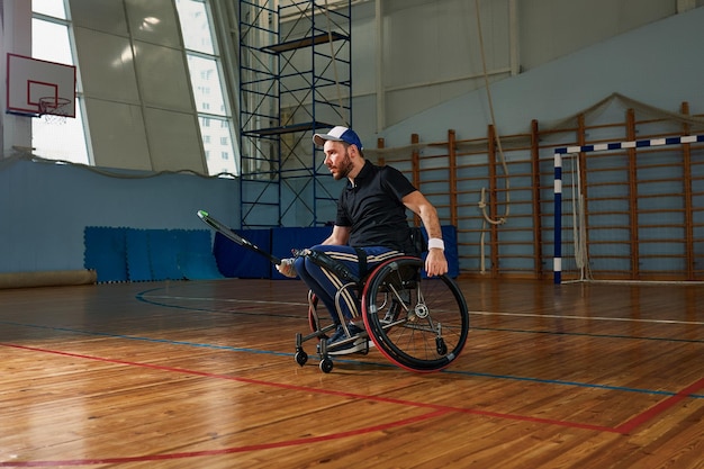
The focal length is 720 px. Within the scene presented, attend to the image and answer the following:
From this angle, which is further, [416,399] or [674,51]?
[674,51]

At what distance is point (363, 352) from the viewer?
3508 mm

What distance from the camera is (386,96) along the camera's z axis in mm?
13766

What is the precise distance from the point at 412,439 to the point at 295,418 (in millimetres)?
444

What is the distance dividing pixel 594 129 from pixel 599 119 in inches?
7.0

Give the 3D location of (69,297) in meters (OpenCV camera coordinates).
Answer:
(-3.31, 0.74, 8.48)

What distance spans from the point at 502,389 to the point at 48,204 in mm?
10267

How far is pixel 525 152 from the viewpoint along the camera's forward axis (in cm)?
1212

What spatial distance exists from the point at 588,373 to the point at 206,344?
7.12ft

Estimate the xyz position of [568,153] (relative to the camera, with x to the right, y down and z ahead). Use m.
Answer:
(3.12, -1.17, 10.44)

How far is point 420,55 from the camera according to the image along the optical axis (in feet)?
43.8

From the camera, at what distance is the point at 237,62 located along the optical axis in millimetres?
15172

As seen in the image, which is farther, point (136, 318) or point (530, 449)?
point (136, 318)

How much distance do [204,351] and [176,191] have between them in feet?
32.1

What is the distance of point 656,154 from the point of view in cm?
1085

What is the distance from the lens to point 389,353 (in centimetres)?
292

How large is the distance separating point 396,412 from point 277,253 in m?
10.2

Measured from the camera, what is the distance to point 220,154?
14578 millimetres

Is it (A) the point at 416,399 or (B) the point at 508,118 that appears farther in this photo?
(B) the point at 508,118

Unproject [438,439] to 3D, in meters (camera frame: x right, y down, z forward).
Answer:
(0.24, 0.58, 2.05)

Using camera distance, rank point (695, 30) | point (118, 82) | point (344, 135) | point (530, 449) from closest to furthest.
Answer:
point (530, 449) < point (344, 135) < point (695, 30) < point (118, 82)

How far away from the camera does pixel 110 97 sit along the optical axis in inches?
499

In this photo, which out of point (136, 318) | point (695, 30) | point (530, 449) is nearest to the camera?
point (530, 449)
